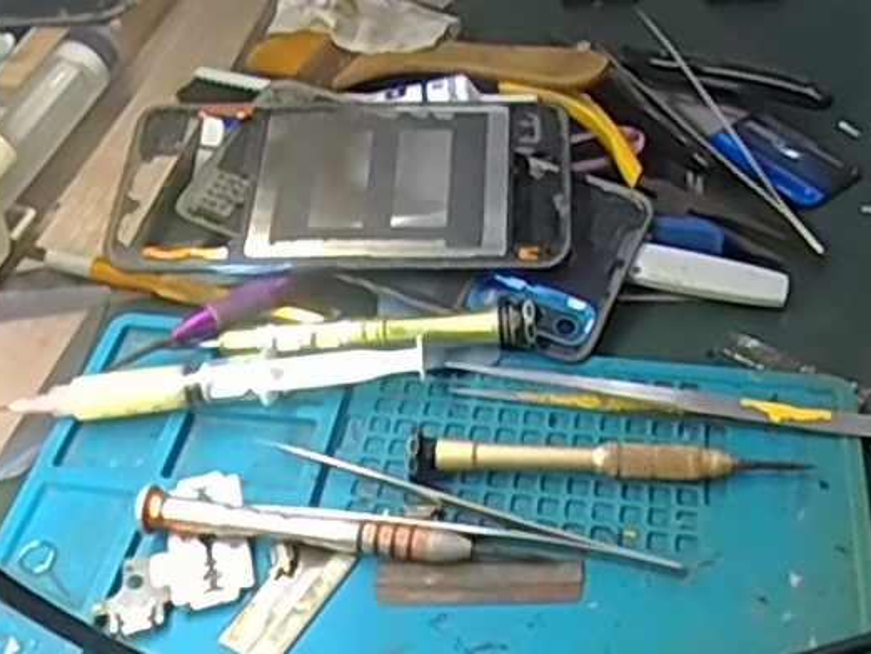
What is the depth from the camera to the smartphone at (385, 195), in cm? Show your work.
Opposite edges: (253, 184), (570, 184)
True size parallel to the image plane ≈ 11.3 cm
Size in pixels = 570 - 253 = 317 px
Focal length ≈ 1040 px
Distance = focal length * true size / size in pixels = 1040 * 11.3 / 317 = 37.1 cm
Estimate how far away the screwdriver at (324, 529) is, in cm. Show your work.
Opposite edges: (136, 506), (473, 555)
True size parallel to the image plane ≈ 9.6 cm
Size in pixels = sqrt((473 - 136)^2 + (555 - 506)^2) = 341 px
Distance = focal length * true size / size in pixels = 1040 * 9.6 / 341 = 29.3 cm
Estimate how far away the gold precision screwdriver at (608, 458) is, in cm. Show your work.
Opposite edges: (409, 455), (809, 465)
True size parallel to the image plane ≈ 11.7 cm
Size in pixels = sqrt((809 - 409)^2 + (465 - 455)^2) = 400 px
Distance = focal length * true size / size in pixels = 1040 * 11.7 / 400 = 30.4 cm
